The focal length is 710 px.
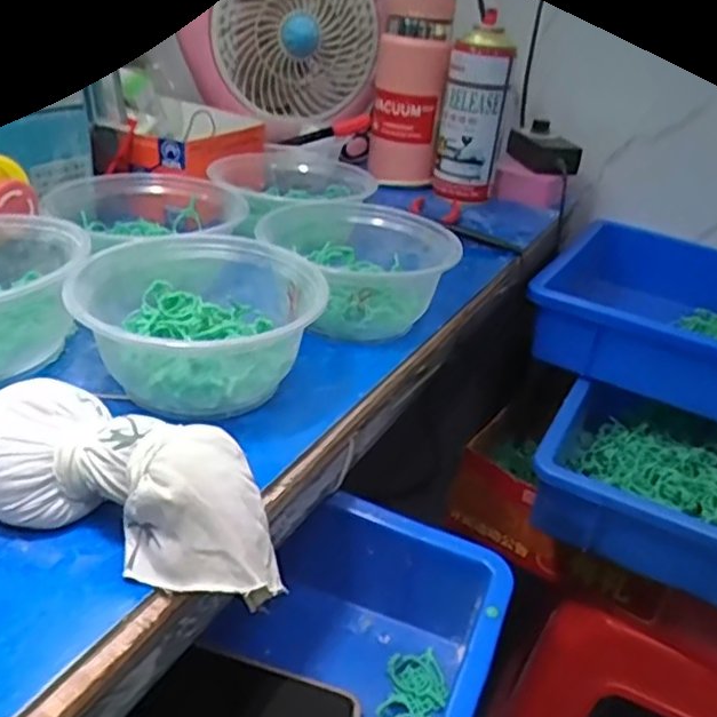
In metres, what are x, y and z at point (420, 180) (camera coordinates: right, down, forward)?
(0.067, -0.192, 0.766)

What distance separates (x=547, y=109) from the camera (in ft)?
2.731

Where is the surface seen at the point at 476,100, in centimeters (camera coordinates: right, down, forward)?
(11.4, -25.1, 68.9)

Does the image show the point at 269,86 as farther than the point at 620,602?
Yes

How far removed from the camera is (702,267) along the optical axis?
0.762m

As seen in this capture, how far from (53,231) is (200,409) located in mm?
158

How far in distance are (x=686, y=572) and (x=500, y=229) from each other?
0.344m

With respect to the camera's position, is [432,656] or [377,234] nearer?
[432,656]

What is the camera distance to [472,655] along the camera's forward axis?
348mm

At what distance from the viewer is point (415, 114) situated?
28.70 inches

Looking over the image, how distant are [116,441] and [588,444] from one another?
0.524 metres

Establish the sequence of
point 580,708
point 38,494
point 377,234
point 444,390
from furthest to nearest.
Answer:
point 444,390 → point 580,708 → point 377,234 → point 38,494

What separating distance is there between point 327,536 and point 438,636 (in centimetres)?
9.2

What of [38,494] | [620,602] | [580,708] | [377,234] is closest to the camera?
[38,494]

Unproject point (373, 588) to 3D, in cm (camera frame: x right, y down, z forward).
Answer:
(0.9, 14.3, 44.3)

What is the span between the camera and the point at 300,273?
418 mm

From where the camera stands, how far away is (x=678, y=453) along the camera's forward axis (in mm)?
641

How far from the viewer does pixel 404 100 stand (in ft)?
2.367

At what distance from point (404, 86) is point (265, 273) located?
1.192 feet

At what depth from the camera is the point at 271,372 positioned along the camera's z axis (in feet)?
1.252

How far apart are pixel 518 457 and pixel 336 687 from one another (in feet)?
1.358

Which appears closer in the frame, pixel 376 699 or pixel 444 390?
pixel 376 699

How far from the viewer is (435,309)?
50.1 cm
